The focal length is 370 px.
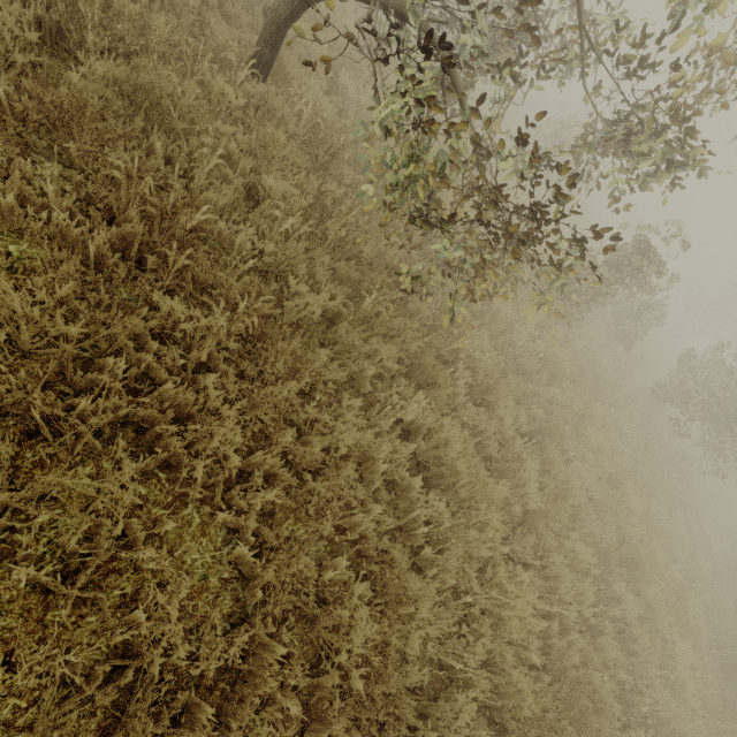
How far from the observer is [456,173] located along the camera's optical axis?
13.4 ft

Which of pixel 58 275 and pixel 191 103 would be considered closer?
pixel 58 275

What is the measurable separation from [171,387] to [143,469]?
0.59m

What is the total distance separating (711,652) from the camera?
7.39 meters

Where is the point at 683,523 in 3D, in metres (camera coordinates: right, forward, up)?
(8.85, 10.36, -4.35)

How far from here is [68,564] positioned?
218 cm

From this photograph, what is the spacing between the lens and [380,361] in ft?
15.3

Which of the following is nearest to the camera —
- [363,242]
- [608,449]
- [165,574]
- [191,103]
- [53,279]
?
[165,574]

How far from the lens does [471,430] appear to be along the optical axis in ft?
17.9

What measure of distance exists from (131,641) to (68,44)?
5246 millimetres

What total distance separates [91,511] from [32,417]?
0.71 meters

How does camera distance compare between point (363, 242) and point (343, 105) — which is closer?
point (363, 242)

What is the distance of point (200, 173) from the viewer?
3.80m

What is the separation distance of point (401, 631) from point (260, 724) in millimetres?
1176

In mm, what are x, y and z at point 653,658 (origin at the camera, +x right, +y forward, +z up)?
(3906, 5051, -3970)

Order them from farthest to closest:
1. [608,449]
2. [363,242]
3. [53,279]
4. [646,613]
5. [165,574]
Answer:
[608,449], [646,613], [363,242], [53,279], [165,574]

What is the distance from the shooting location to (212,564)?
2666mm

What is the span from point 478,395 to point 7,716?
5.43 meters

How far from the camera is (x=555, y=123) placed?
1652 centimetres

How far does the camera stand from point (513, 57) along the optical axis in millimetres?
6238

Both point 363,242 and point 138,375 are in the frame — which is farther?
point 363,242

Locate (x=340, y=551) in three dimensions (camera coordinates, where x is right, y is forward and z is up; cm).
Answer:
(-26, 338, -167)

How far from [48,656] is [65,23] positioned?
5.14 meters
